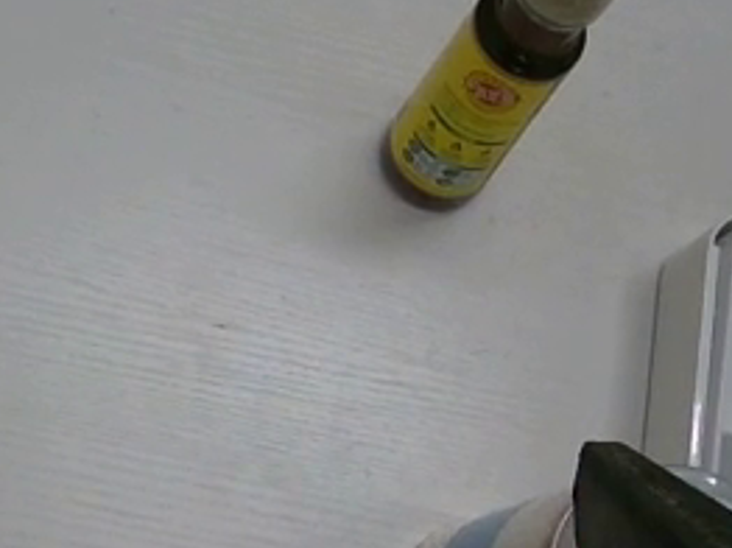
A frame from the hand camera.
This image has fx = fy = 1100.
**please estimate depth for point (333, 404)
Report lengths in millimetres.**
402

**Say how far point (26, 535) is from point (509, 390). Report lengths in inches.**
7.3

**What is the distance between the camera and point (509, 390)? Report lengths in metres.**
0.421

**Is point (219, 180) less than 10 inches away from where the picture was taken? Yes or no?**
No.

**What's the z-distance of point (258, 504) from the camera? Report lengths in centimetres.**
38.3

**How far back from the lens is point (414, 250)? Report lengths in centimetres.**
43.0

